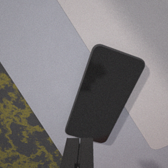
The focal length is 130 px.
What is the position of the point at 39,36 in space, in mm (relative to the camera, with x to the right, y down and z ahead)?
(-53, -57, 155)

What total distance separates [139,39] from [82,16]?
0.072 meters

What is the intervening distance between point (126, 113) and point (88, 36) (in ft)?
0.410

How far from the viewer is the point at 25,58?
165 mm

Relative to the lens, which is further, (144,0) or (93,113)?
(93,113)

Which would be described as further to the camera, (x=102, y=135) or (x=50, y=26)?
(x=102, y=135)

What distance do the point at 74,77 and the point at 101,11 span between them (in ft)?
0.278

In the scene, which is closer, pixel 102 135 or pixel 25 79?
pixel 25 79

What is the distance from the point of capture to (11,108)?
928 mm

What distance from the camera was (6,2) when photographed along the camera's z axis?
0.143m

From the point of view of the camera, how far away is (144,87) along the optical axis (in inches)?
6.85

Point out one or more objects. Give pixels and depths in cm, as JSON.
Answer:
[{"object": "phone", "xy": [103, 92], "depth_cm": 17.0}]

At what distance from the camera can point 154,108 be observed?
0.186 m

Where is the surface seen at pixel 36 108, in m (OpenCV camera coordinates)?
(-0.071, 0.037, 0.194)

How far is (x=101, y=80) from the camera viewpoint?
163mm

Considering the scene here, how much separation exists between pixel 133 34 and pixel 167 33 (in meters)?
0.040

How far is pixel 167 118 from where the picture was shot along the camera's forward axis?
0.630ft

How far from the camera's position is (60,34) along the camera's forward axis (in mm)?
153
